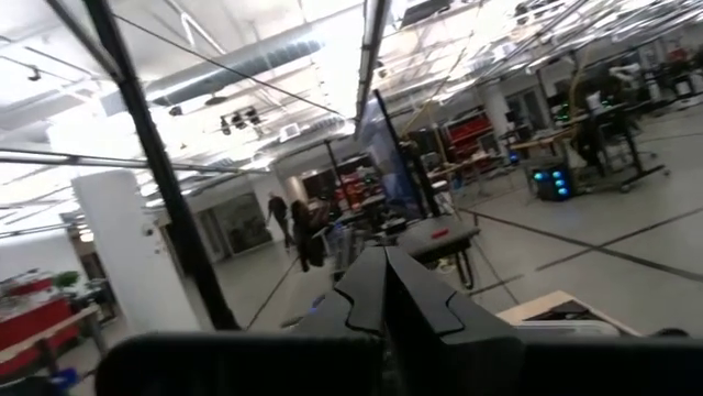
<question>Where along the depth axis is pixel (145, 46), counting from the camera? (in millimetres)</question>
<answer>Looks like 3257 mm.</answer>
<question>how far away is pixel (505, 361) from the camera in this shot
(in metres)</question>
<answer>Around 0.039 m.</answer>
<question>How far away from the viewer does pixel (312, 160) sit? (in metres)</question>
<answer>It's about 5.396 m away.</answer>
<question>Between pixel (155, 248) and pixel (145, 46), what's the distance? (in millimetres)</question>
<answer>About 2022 mm, straight-line.</answer>
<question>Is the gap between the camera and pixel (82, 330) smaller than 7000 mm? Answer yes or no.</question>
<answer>Yes</answer>
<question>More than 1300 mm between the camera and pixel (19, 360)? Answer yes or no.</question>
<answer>Yes</answer>
